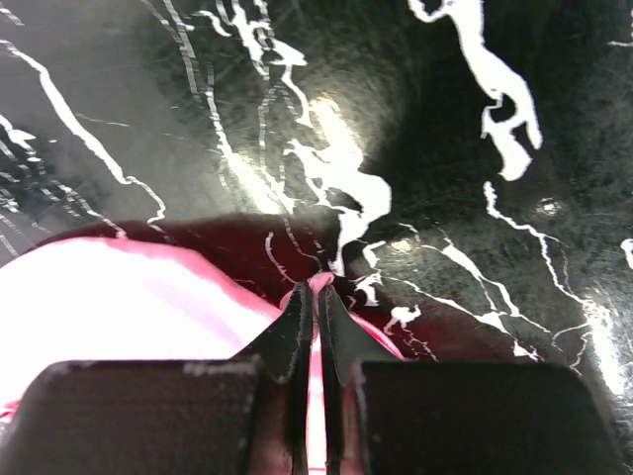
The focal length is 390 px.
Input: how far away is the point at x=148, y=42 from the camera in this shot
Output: About 0.122 m from the camera.
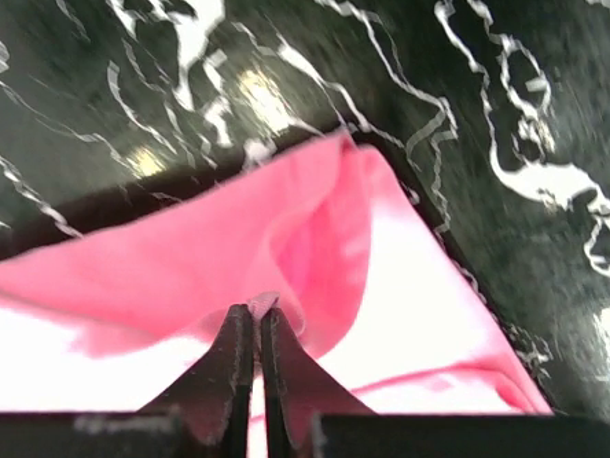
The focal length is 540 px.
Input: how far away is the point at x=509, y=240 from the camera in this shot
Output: About 0.203 m from the camera.
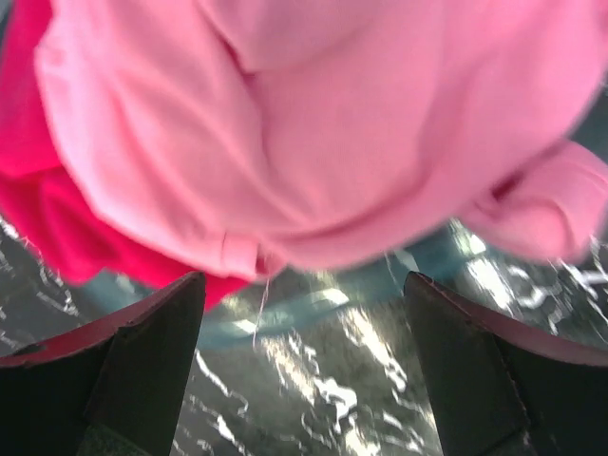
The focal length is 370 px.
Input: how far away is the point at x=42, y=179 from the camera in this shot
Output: About 0.163 m from the camera.
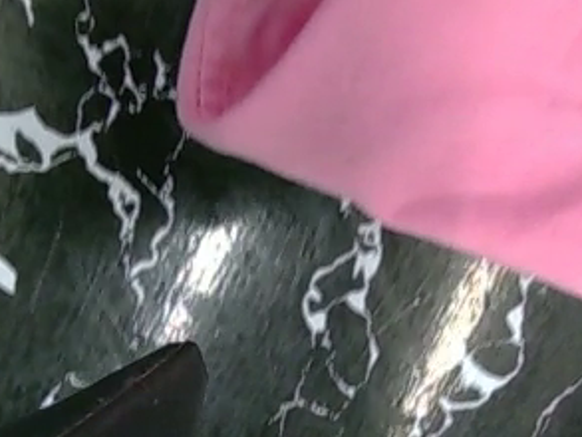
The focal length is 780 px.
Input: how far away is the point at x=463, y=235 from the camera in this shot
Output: About 0.208 m from the camera.
